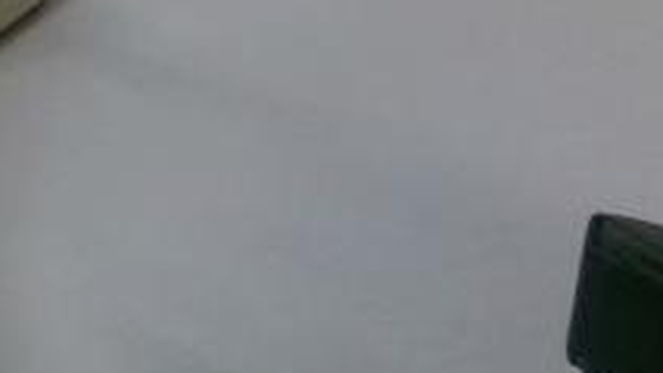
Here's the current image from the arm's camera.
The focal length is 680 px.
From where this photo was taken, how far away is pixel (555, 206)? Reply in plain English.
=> Pixel (555, 206) lies at roughly 16.6 cm from the camera.
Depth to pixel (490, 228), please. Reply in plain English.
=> Pixel (490, 228) lies at roughly 16.2 cm from the camera.
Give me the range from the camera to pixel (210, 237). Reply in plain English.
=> Pixel (210, 237) lies at roughly 16.0 cm from the camera.
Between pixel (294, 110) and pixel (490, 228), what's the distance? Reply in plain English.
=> The real-world distance between pixel (294, 110) and pixel (490, 228) is approximately 6.1 cm.
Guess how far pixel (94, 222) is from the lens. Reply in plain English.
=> Pixel (94, 222) has a depth from the camera of 16.4 cm.
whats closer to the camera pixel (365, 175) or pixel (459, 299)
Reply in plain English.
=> Out of pixel (365, 175) and pixel (459, 299), closest to the camera is pixel (459, 299).
